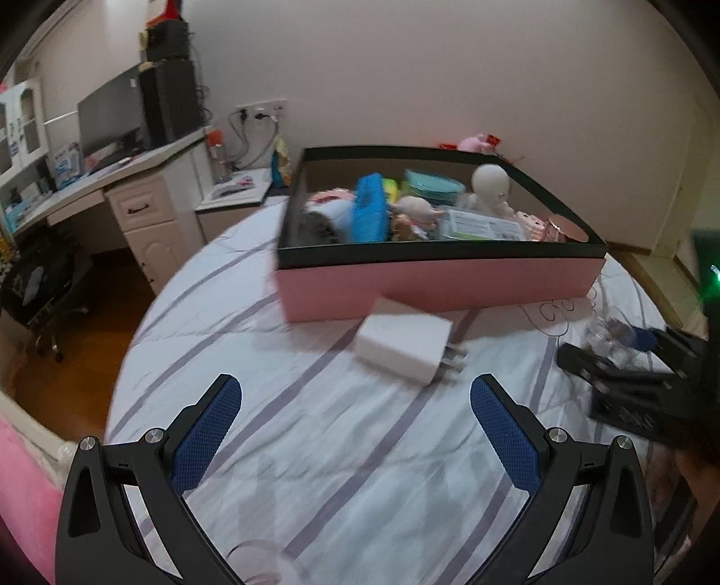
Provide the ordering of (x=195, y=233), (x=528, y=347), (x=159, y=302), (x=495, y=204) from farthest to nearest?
(x=195, y=233)
(x=495, y=204)
(x=159, y=302)
(x=528, y=347)

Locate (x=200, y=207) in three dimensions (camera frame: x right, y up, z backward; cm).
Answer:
(-62.2, 36.0, -96.7)

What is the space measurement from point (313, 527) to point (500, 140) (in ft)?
5.105

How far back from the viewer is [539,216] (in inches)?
10.13

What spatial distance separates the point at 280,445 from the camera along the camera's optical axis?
0.124 meters

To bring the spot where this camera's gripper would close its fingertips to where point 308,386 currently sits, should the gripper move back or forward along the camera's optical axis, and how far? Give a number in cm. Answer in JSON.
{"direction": "forward", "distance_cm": 2.0}

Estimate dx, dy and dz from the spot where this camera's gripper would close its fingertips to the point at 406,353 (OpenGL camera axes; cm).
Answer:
(2.9, 0.4, -1.4)

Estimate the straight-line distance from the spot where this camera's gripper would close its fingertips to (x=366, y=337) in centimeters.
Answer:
2.5

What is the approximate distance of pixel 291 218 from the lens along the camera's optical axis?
7.50 inches

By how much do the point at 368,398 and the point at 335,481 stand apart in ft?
0.163

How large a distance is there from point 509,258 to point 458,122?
51.49 inches

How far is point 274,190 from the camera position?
1.085 m

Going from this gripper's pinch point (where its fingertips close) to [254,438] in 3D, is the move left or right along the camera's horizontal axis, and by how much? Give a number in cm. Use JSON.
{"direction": "left", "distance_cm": 5.2}

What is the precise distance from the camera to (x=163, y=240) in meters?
0.869

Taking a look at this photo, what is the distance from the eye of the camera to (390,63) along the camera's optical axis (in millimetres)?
894

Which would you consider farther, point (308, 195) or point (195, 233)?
point (195, 233)

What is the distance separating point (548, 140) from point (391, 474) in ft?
5.795

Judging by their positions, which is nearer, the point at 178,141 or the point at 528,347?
the point at 528,347

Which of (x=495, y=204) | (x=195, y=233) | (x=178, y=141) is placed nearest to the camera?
(x=495, y=204)

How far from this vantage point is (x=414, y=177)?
0.275 m

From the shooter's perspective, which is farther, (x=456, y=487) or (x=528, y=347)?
(x=528, y=347)

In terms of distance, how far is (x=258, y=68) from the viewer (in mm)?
867

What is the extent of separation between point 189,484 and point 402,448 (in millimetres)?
101

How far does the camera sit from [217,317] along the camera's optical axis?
7.30 inches

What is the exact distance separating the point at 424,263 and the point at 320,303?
6.8 cm

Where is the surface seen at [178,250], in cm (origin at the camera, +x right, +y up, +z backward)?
(-68.0, 17.6, -91.6)

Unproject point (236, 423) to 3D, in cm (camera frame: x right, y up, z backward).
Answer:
(-6.4, -7.0, -13.0)
